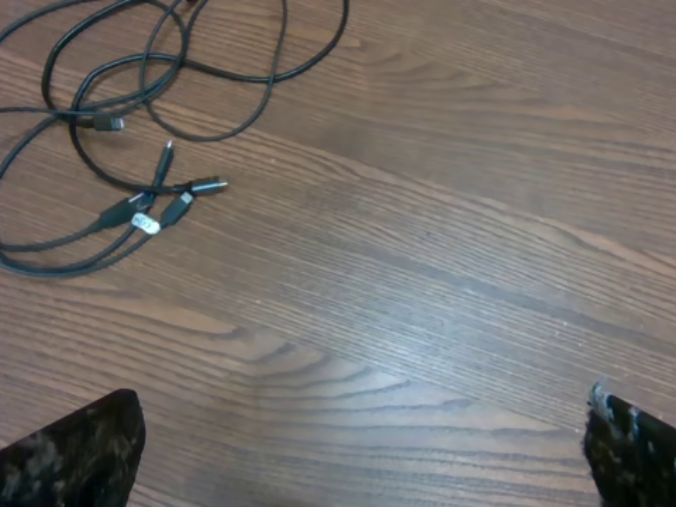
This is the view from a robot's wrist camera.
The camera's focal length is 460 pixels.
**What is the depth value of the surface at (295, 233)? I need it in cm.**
37.1 cm

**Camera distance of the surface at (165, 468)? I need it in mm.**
320 mm

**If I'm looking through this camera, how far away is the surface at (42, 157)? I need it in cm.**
38.8 cm

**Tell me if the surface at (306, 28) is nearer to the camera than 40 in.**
yes

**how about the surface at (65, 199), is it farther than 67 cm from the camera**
no

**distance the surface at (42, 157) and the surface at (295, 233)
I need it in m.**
0.216 m

